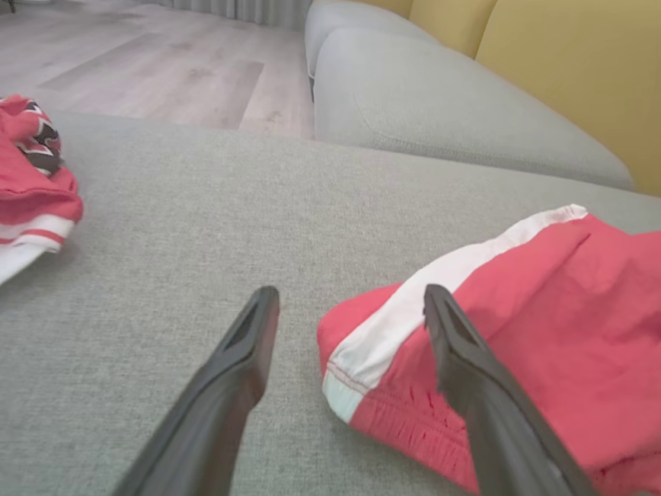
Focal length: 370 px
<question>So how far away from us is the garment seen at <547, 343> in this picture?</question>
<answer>Looks like 17.4 cm.</answer>
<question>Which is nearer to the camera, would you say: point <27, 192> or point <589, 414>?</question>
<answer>The closer one is point <589, 414>.</answer>
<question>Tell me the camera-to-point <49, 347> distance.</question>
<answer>16.3 cm, roughly.</answer>
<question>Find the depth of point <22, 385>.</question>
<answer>About 15.0 cm.</answer>
